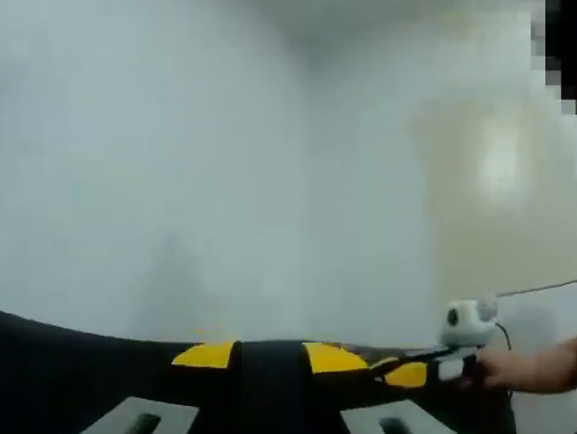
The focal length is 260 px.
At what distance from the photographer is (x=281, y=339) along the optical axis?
88.7 centimetres

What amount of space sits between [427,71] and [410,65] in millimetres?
100

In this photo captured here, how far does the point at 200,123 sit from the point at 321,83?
0.83 metres

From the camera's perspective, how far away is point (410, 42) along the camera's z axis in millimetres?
976

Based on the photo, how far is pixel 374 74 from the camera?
3.531ft

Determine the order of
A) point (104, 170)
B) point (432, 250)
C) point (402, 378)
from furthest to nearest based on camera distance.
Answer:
point (432, 250) → point (104, 170) → point (402, 378)

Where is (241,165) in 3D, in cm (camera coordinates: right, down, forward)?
(-16.1, -18.0, 87.6)

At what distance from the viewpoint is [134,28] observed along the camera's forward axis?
574 millimetres

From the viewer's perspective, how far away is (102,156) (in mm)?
511

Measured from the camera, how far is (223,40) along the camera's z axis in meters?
0.89

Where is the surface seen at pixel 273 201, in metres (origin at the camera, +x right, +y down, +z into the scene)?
(-0.057, -0.057, 0.967)

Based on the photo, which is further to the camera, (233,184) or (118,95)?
(233,184)

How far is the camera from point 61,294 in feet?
1.27

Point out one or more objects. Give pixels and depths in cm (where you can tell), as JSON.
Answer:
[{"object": "pale cream panel", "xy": [500, 198]}, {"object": "blurred white wall", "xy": [117, 143], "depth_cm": 54.4}]

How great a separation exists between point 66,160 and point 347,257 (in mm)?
943

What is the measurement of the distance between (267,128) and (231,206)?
0.39 metres

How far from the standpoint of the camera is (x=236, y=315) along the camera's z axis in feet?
2.49

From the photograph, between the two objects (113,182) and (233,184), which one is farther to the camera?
(233,184)
